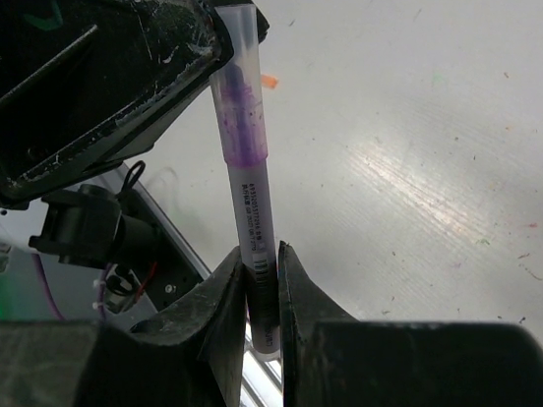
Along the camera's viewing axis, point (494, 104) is three hundred sixty-one millimetres out.
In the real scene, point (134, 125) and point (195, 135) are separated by four hundred fifty-eight millimetres, point to point.
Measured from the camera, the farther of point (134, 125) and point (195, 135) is point (195, 135).
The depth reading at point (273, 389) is three hundred ninety millimetres.
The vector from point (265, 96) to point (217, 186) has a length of one hundred thirty-two millimetres.
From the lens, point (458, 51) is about three hundred ninety-three millimetres away.
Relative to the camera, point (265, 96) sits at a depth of five hundred five millimetres.
